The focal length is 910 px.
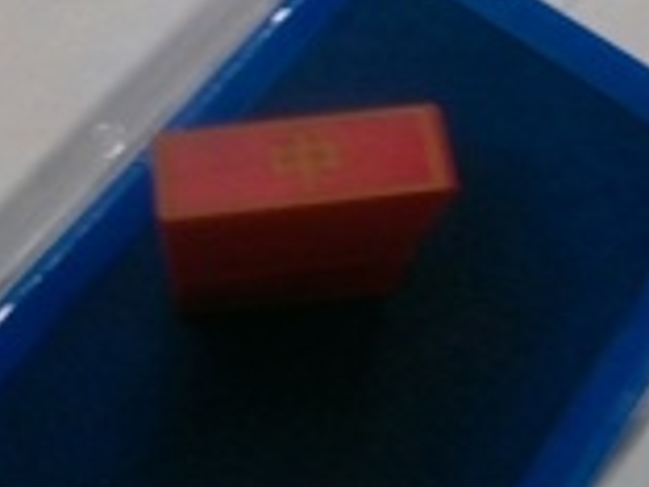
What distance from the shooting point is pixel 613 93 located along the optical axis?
0.507ft

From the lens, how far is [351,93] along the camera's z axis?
0.493 ft

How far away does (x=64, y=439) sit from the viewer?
12.7 cm

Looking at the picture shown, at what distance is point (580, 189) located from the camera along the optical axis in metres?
0.15

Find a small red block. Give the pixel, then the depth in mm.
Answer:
(305,201), 103 mm

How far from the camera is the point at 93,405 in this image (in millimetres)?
129

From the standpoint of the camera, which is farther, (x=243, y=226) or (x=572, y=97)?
(x=572, y=97)

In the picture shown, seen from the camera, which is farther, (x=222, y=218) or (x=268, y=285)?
(x=268, y=285)

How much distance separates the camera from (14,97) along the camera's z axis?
0.526ft

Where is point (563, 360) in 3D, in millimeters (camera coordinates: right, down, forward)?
(35, 17, 138)

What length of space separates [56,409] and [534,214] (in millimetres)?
79

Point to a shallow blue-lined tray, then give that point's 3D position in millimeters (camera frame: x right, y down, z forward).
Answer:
[601, 364], at (40, 17, 138)

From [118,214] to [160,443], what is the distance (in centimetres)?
3.5

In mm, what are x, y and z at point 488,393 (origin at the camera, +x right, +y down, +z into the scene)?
(23, 21, 135)

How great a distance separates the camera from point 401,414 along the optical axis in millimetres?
133

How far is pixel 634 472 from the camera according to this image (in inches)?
5.78

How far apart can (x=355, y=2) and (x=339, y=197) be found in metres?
0.07

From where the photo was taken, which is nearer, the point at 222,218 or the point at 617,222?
the point at 222,218
